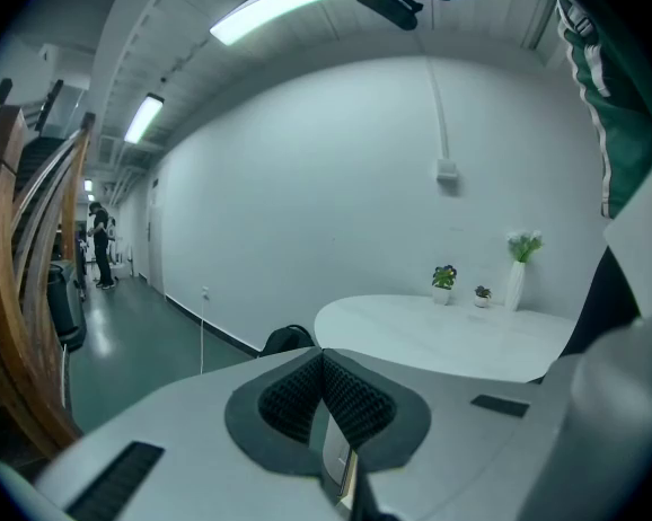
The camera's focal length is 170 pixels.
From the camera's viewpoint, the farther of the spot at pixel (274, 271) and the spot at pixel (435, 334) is the spot at pixel (274, 271).
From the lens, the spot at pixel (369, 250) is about 33 inches away.
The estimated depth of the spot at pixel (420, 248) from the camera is 29 inches.
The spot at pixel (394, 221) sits 30 inches from the camera.
